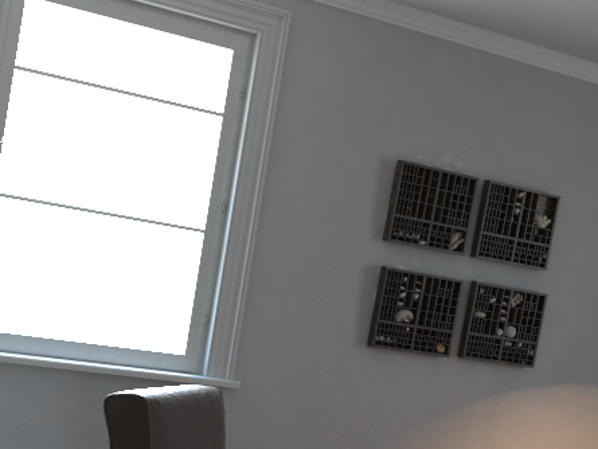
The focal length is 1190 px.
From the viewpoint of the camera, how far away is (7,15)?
5339 millimetres

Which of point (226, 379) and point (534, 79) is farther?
point (534, 79)

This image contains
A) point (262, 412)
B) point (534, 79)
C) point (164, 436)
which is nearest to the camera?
point (164, 436)

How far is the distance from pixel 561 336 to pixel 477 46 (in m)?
1.67

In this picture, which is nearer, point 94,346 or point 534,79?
point 94,346

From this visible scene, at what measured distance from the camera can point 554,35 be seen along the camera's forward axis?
6.07 m

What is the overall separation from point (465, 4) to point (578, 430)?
250 centimetres

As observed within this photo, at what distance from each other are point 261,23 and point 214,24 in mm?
221

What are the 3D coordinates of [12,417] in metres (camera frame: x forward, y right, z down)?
(5.34, -1.26, 0.85)

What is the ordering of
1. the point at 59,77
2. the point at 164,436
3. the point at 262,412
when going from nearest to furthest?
1. the point at 164,436
2. the point at 59,77
3. the point at 262,412

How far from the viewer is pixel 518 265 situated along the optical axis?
6353 mm

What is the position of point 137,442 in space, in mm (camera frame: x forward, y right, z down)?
(4308, -580, 787)

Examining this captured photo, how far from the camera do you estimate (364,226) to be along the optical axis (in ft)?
19.8

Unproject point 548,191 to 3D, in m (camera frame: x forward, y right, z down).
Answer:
(6.49, 1.37, -0.18)

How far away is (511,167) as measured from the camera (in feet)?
21.0

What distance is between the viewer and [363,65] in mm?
6013

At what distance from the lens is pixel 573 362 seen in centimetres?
659

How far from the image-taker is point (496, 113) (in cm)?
634

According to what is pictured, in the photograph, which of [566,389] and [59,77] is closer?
[59,77]

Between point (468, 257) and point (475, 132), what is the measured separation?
26.0 inches

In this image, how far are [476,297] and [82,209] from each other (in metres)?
2.11

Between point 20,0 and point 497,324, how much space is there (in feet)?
9.39

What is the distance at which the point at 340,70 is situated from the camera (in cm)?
596
